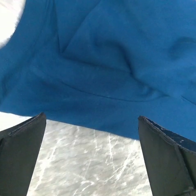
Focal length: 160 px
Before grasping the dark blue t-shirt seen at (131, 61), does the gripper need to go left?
no
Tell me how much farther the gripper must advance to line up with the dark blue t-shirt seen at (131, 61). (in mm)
100 millimeters
